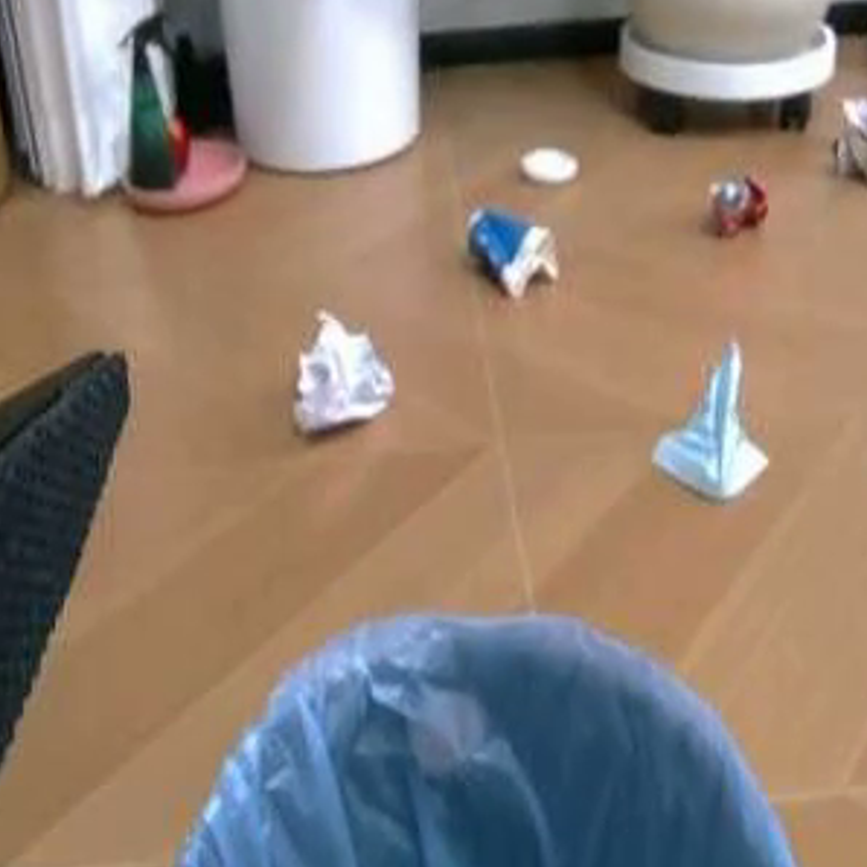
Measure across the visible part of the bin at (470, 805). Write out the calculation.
Real size ≈ 22.1 cm
Edges: (208, 805), (769, 805)
Size in pixels = 769 − 208 = 561 px
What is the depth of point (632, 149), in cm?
165.9
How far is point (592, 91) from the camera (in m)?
1.918
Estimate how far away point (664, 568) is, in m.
0.857
